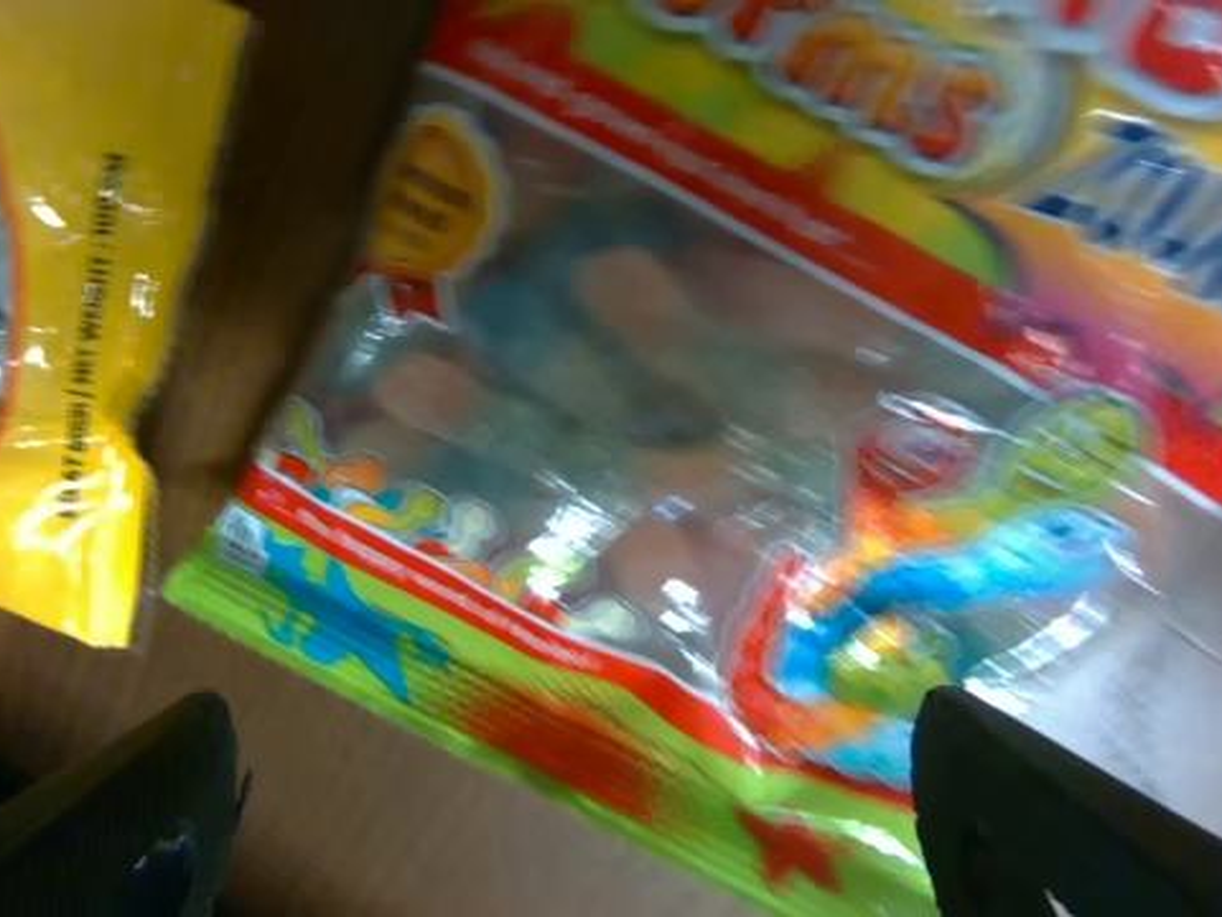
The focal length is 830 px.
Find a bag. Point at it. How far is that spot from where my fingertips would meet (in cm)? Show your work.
Where the fingertips would meet: pixel (560, 757), depth ≈ 9.5 cm
Bag: pixel (856, 314), depth ≈ 11.0 cm
Forward = object depth − fingertip depth = 11.0 − 9.5 = 1.5 cm
Right of the fingertips ≈ 4.0 cm
Down from the fingertips ≈ -5.4 cm
Distance = √(forward² + right² + down²) = √(1.5² + 4.0² + (-5.4)²) = 6.9 cm
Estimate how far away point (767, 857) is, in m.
0.134
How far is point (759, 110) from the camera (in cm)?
10.6
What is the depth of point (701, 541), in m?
0.123
